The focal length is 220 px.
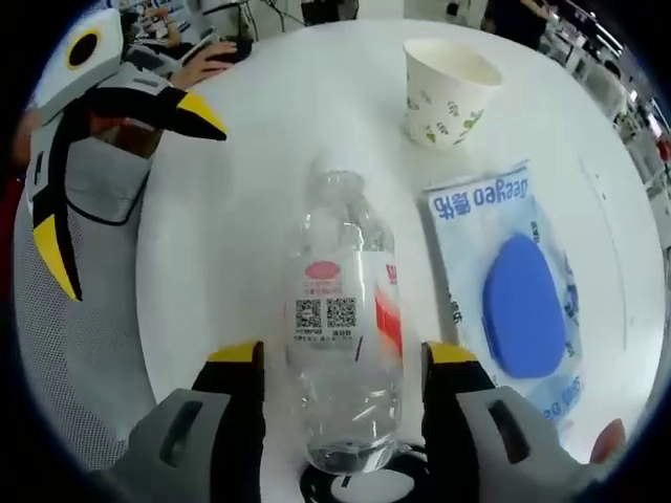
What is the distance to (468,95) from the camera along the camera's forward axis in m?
0.095

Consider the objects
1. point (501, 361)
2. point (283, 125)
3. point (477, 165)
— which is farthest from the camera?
point (283, 125)

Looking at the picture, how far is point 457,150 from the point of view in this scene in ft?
0.528

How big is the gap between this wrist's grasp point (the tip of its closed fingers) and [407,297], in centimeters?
3.9

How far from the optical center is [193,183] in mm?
179

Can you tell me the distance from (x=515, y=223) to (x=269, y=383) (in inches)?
8.27

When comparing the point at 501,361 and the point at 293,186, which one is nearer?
the point at 501,361

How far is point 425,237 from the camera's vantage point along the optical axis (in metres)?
0.143

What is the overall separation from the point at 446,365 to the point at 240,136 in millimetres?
245

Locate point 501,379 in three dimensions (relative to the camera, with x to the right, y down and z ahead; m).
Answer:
(0.106, 0.088, 0.098)

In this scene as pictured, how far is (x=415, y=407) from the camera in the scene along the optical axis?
0.111 meters

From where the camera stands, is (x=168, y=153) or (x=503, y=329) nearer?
(x=503, y=329)

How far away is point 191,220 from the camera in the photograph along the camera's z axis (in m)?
0.166

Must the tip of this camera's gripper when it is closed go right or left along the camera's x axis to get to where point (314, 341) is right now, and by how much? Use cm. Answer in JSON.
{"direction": "left", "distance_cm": 2.2}

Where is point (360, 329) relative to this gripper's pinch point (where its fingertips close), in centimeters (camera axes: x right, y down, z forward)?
(-0.4, -2.4, -4.7)

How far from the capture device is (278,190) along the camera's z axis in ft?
0.538

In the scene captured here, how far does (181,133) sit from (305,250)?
0.138 meters

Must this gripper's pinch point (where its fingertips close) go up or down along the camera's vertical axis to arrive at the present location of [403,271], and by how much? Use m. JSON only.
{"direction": "up", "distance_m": 0.039}

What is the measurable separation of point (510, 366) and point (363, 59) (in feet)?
1.177

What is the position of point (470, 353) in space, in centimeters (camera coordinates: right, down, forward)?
(6.0, 4.9, 8.1)

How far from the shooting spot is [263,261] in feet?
0.487

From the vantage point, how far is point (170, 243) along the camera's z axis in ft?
0.534

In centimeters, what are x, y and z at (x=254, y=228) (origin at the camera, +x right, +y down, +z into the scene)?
(-6.4, -1.3, 15.6)

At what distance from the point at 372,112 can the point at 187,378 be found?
28.9 centimetres

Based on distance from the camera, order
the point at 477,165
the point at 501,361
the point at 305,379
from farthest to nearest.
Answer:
the point at 477,165 > the point at 501,361 > the point at 305,379

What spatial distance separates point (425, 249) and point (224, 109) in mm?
275

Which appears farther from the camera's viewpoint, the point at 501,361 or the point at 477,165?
the point at 477,165
